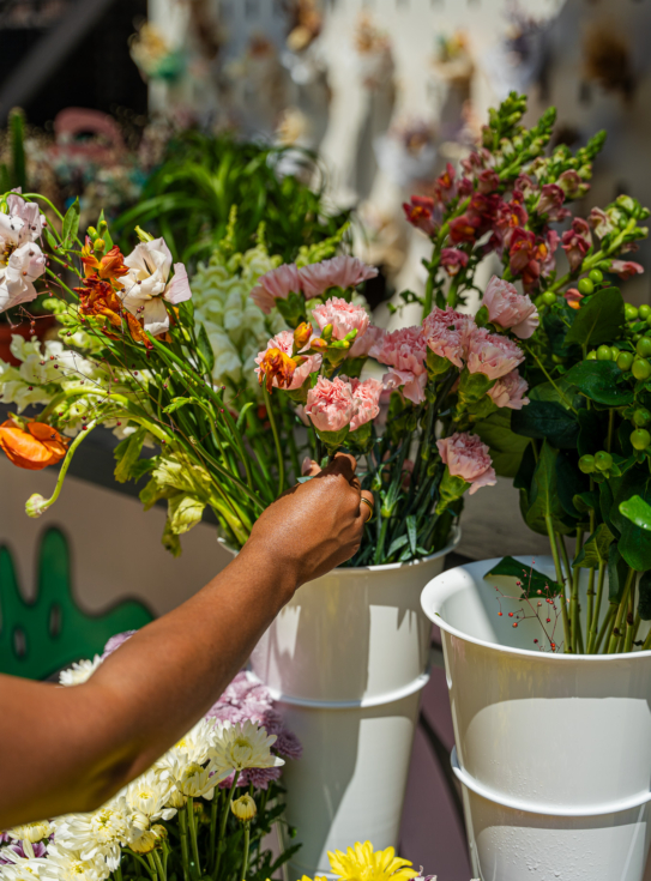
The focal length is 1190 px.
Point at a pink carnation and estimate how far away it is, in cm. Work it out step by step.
Pixel: (333, 275)
Endpoints: (300, 281), (374, 267)
Size in the image = sqrt((374 - 300)^2 + (281 - 267)^2) = 75 px
Physical size ≈ 5.9 cm
Distance from the camera = focal length * physical size / size in the image = 1190 * 5.9 / 75 = 93.6 cm
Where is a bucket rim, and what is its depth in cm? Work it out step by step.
Pixel: (383, 567)
Endpoints: (229, 553), (459, 541)
Size in the image = sqrt((459 - 229)^2 + (553 - 541)^2) = 230 px
Physical size ≈ 19.7 cm
Distance from the camera = focal length * physical size / size in the image = 1190 * 19.7 / 230 = 101.9 cm
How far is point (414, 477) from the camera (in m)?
0.97
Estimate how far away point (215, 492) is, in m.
0.97
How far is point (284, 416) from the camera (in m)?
1.04
